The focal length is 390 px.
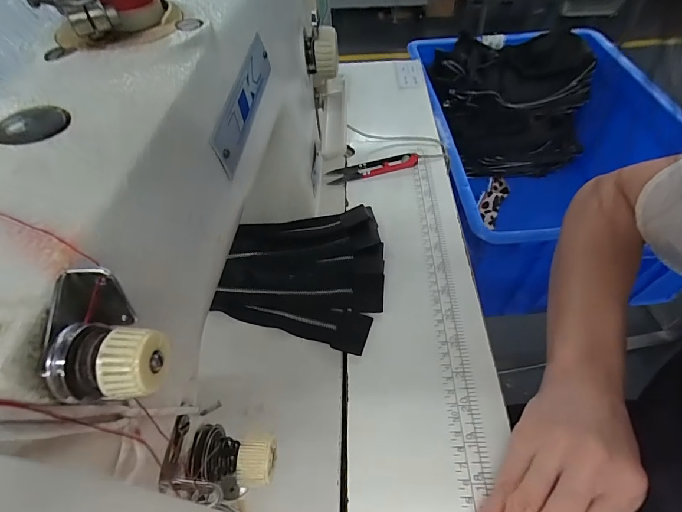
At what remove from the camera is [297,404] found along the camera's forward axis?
0.926ft

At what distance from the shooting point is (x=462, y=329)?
30.9cm

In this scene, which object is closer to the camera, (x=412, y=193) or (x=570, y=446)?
(x=570, y=446)

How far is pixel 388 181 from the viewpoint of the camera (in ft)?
1.422

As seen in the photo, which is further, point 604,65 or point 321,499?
point 604,65

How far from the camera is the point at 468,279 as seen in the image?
0.342 m

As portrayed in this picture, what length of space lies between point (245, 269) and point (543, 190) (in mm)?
661

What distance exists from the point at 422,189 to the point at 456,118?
36.4cm

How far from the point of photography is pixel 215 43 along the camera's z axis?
0.175 metres

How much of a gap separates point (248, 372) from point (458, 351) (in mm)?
163

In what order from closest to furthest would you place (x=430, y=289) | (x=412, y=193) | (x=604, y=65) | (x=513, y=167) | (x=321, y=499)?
(x=321, y=499), (x=430, y=289), (x=412, y=193), (x=604, y=65), (x=513, y=167)

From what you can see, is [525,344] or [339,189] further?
[525,344]

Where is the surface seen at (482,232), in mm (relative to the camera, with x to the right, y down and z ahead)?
(160, -26, 433)

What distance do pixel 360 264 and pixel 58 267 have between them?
0.259 m

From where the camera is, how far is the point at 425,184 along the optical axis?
42.4 cm

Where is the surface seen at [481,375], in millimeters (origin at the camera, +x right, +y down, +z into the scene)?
(106, 90, 284)

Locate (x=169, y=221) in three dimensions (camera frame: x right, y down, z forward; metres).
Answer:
(-0.056, -0.011, 0.130)

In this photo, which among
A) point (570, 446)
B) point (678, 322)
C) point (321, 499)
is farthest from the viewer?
point (678, 322)

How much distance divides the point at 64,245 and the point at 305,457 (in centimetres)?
21.8

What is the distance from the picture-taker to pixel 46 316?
0.083 metres

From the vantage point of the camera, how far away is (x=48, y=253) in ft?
0.310

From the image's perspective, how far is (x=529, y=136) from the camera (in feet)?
2.409
